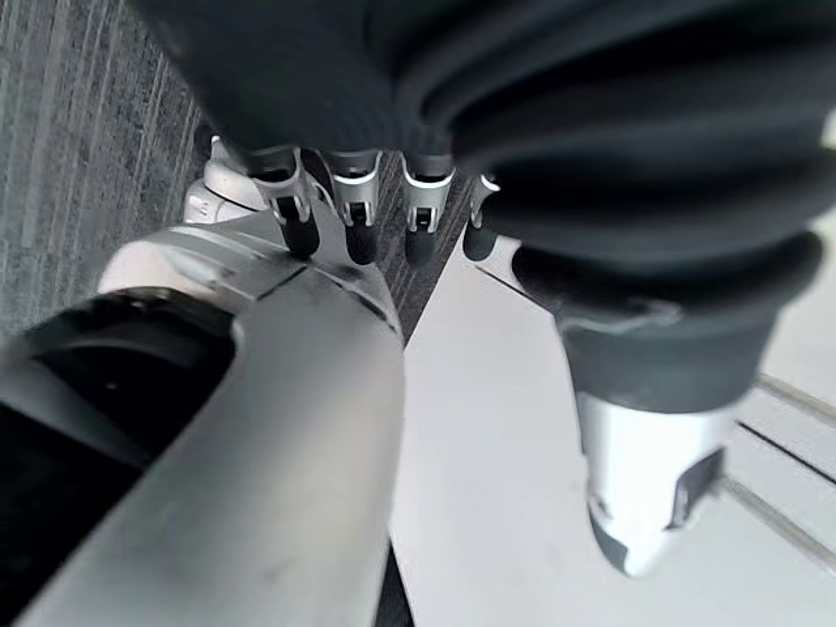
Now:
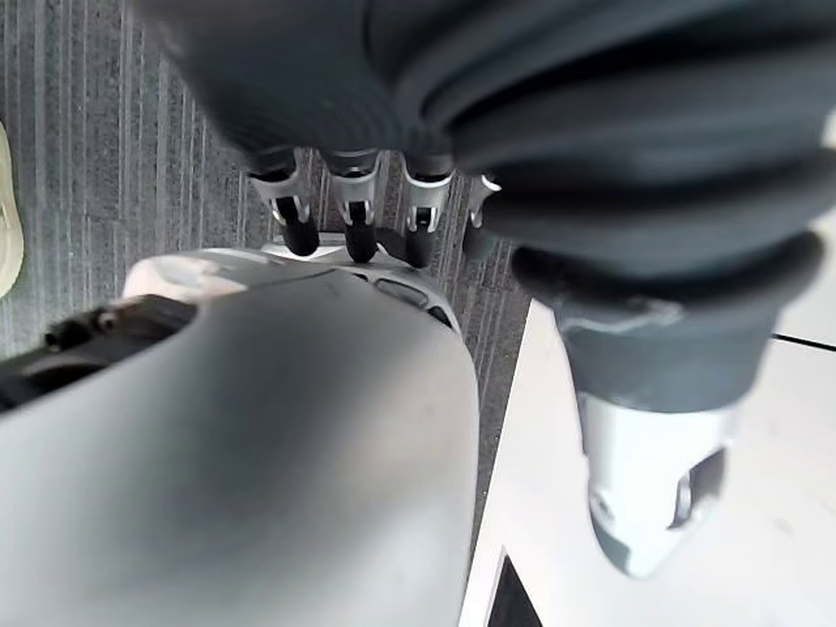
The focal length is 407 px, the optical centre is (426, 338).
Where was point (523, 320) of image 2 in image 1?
[434, 278]
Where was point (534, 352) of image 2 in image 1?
[437, 309]
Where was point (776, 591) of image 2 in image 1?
[563, 526]
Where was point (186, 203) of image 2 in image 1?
[89, 51]
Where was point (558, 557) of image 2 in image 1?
[415, 483]
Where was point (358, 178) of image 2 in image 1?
on the gripper
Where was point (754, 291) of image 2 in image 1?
on the gripper
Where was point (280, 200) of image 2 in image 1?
on the gripper
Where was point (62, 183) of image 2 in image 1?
out of view
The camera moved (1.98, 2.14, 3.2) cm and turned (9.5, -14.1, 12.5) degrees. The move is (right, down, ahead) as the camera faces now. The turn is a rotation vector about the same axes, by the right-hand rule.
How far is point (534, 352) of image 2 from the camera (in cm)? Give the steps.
Same point in image 1: (437, 309)
Lens distortion: small
With the camera's turn undone = (437, 309) rotated by (-9.5, 14.1, -12.5) degrees = (540, 364)
Shift in y = 364 − 352 = 12 px
Pixels from centre = 364 − 338 = 26 px
Depth = (focal length × move down − pixels from centre × move ahead) ÷ shift = (407 × 2.14 − 26 × 3.2) ÷ 12 = (870.98 − 83.2) ÷ 12 = 787.78 ÷ 12 = 65.6 cm
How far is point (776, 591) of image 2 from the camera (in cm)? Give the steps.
Same point in image 1: (563, 526)
Lens distortion: small
With the camera's turn undone = (563, 526) rotated by (-9.5, 14.1, -12.5) degrees = (767, 595)
Shift in x = 767 − 776 = -9 px, too small to triangulate
Depth by eye ≈ 25.0 cm
